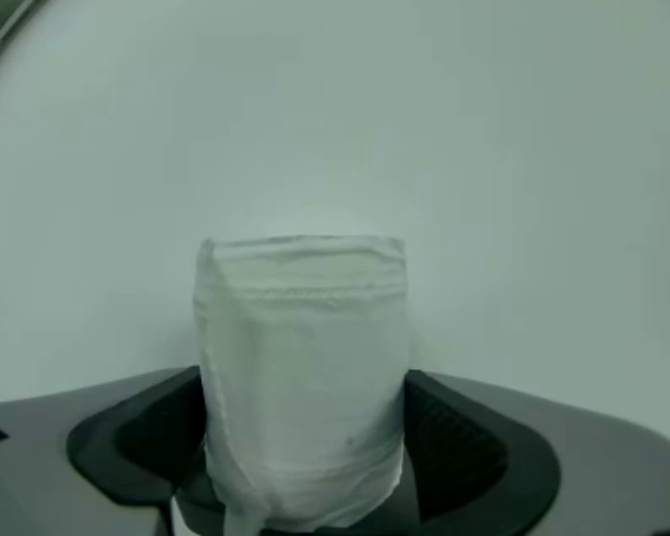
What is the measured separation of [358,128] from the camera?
0.163 metres

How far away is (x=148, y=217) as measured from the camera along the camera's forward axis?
6.94 inches

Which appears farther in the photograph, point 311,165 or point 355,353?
point 311,165

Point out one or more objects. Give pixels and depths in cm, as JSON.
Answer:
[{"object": "toilet paper roll", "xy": [301, 358], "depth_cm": 6.9}]

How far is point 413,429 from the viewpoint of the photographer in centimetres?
7.8

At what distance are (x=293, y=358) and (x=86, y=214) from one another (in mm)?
280

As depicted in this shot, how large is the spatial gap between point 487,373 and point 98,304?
1.059ft

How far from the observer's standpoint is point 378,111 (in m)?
0.162

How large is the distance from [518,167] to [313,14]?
221 mm

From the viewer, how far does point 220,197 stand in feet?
0.560

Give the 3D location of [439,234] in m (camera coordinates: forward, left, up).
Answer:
(0.156, -0.066, 0.020)

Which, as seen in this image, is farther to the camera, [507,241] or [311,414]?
[507,241]

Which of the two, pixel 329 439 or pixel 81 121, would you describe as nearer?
pixel 329 439

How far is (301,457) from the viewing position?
7.4 cm

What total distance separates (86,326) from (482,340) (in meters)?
0.338

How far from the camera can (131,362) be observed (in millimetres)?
173

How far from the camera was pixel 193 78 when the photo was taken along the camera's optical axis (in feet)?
0.586

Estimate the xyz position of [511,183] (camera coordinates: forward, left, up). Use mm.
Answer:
(153, -121, 54)
